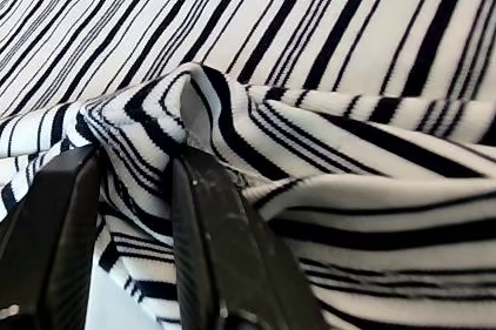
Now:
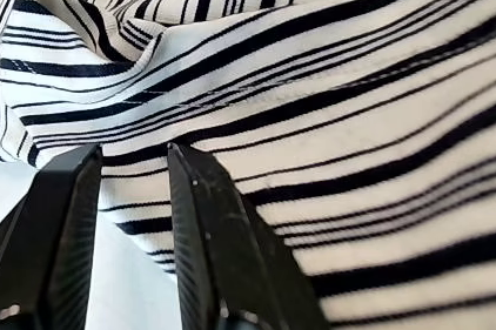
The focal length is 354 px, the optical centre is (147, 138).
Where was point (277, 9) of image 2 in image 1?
moved
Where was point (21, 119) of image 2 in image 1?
hidden
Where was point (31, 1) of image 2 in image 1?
moved
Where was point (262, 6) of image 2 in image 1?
moved
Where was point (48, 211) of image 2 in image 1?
on the gripper
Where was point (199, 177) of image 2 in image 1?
on the gripper
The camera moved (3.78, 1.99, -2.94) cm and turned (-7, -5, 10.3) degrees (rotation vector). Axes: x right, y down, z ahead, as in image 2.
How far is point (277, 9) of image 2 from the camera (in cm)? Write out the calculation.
Match in image 1: it moved, so can't triangulate
Depth by eye ≈ 9.9 cm
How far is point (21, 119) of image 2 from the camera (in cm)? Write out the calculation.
Match in image 1: hidden, so can't triangulate
Depth by eye ≈ 13.1 cm
